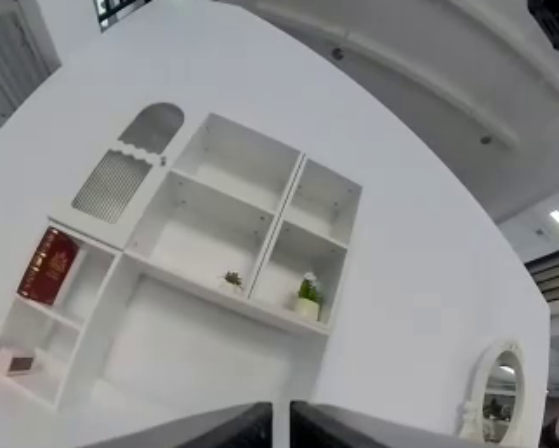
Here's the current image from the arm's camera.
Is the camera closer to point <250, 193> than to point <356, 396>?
No
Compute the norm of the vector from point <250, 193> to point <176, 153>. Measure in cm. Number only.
39.8
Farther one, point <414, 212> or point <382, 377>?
point <414, 212>
